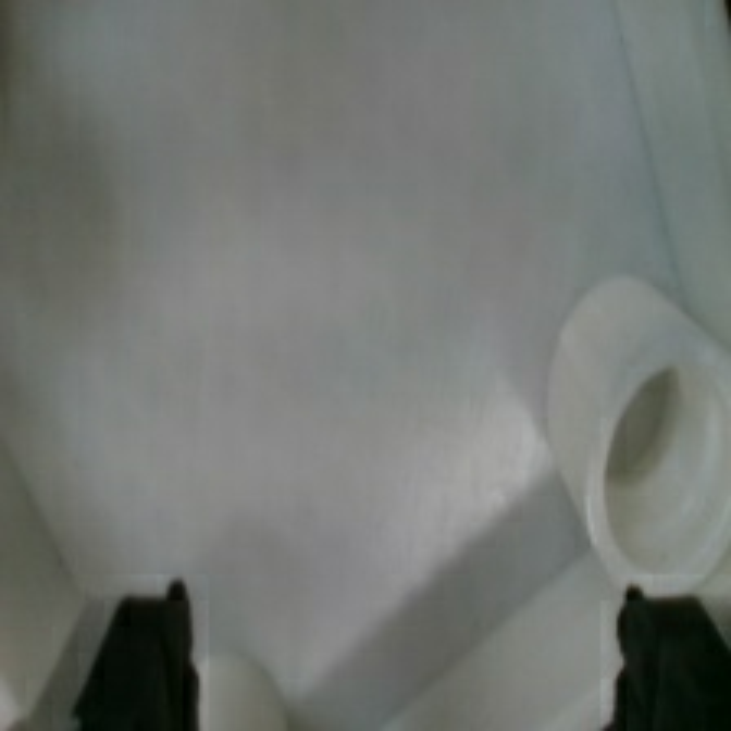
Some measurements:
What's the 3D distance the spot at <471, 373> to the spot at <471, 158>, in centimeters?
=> about 2.9 centimeters
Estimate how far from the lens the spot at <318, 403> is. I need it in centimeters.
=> about 12.8 centimeters
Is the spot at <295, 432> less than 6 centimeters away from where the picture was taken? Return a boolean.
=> false
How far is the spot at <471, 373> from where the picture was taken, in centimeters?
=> about 12.6 centimeters
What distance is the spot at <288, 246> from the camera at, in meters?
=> about 0.120 meters
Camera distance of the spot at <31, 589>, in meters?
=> about 0.124 meters
